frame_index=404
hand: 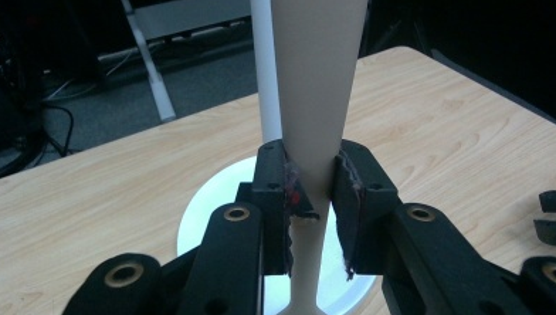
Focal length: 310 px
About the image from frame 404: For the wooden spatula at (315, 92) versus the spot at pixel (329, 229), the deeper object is the spot at pixel (329, 229).
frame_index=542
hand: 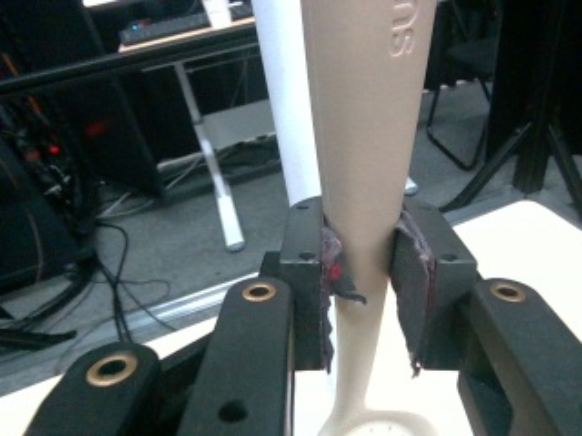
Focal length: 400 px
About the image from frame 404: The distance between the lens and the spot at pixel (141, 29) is 145.7 cm.
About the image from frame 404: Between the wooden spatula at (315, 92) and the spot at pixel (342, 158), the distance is 2.4 cm.
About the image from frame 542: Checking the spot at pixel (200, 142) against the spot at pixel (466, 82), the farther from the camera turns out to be the spot at pixel (466, 82).
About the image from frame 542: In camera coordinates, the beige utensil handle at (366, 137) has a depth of 7.3 cm.
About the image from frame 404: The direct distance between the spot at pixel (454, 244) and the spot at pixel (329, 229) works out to 25.8 cm.
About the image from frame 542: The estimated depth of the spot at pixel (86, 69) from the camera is 88.5 cm.
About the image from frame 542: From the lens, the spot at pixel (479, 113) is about 213.1 cm away.
